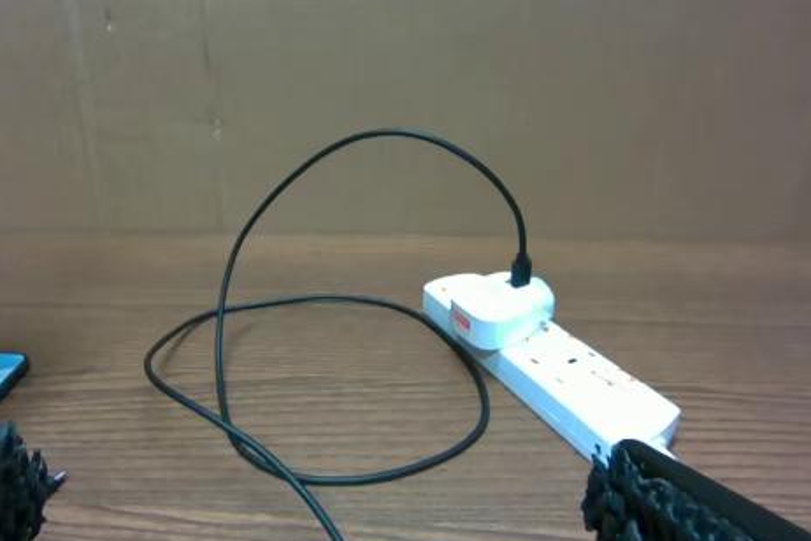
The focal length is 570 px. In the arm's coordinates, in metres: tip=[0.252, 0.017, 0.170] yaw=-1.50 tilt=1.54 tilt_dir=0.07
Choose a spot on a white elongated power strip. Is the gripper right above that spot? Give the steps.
White elongated power strip: at (573, 383)
Spot straight below the gripper: below the picture
Error right in the picture: about 0.145 m
Error up in the picture: about 0.212 m
Picture right, in the arm's axes = (cos(yaw), sin(yaw)) = (cos(-1.50), sin(-1.50)) = (0.071, -0.997)
Picture up, in the arm's axes = (-sin(yaw), cos(yaw)) = (0.997, 0.071)
Move = error right * picture right + error up * picture up = 0.145 * (0.071, -0.997) + 0.212 * (0.997, 0.071) = (0.222, -0.130) m
New position = tip + move = (0.252, 0.017) + (0.222, -0.130) = (0.474, -0.113) m
Length of the move = sqrt(0.222^2 + (-0.130)^2) = 0.257 m
Lined up (within 0.02 m)? 0.257 >= 0.02, so no
